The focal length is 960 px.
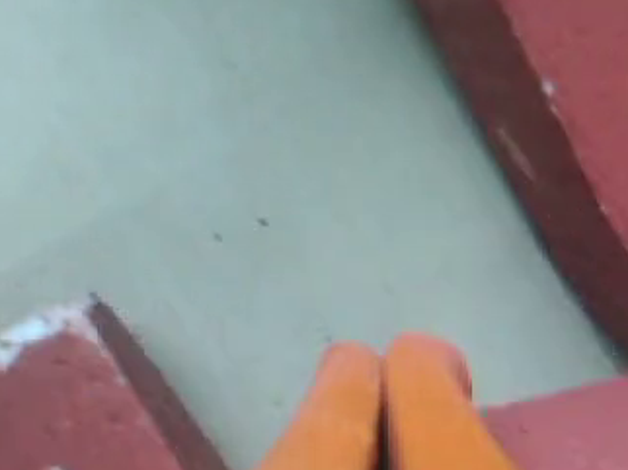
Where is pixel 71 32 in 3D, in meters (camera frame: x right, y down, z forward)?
(-0.051, -0.043, 0.207)

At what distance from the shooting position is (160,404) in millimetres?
175

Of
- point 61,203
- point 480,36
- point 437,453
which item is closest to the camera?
point 437,453

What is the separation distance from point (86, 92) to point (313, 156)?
49mm

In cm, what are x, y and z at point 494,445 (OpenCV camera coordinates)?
(1.7, 2.0, 9.1)

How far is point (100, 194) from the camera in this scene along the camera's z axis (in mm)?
206

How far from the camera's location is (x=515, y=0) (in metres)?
0.161

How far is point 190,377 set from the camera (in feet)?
0.676

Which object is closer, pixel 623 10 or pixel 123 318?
pixel 623 10

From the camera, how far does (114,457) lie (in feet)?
0.513

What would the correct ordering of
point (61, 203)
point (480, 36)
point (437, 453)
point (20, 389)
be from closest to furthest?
point (437, 453) → point (20, 389) → point (480, 36) → point (61, 203)

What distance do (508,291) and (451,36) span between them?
57mm

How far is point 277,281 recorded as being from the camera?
0.679 feet

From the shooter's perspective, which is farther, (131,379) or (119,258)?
(119,258)

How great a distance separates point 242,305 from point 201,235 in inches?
0.68

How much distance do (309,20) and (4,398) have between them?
100mm

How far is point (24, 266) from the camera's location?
205 millimetres

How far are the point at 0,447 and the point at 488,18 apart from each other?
0.353ft

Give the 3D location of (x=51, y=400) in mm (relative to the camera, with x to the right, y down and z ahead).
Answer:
(-40, 25, 157)

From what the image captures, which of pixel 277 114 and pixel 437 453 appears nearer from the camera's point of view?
pixel 437 453

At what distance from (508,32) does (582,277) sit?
6.0 cm

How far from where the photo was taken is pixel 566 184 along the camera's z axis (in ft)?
0.573

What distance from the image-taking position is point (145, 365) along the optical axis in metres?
0.184
